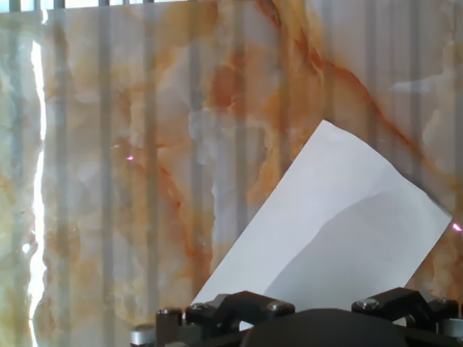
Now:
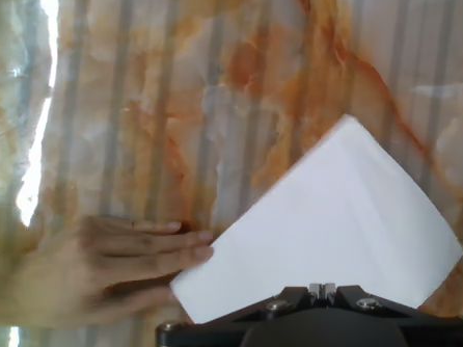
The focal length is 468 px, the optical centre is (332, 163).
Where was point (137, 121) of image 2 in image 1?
[128, 155]
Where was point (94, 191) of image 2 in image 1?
[96, 230]
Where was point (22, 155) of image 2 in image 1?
[21, 204]
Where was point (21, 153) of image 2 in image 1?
[20, 202]
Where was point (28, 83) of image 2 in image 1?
[19, 134]
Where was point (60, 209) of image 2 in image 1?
[65, 252]
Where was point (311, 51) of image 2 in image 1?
[288, 64]
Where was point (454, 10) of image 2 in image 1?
[420, 6]
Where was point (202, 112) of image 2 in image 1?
[191, 138]
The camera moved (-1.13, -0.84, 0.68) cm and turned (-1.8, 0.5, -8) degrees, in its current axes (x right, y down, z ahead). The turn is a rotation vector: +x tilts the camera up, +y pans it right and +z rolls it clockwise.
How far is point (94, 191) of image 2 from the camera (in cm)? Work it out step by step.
Match in image 1: (96, 230)
Lens distortion: small
With the camera's turn undone = (96, 230) rotated by (1.8, -0.5, 8) degrees = (86, 182)
Parallax in y = 182 - 191 = -9 px, too small to triangulate
Estimated depth ≈ 41.3 cm
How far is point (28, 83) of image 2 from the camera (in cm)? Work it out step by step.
Match in image 1: (19, 134)
Lens distortion: small
With the camera's turn undone = (19, 134) rotated by (1.8, -0.5, 8) degrees = (20, 75)
Parallax in x = 20 - 28 = -8 px, too small to triangulate
Estimated depth ≈ 40.8 cm
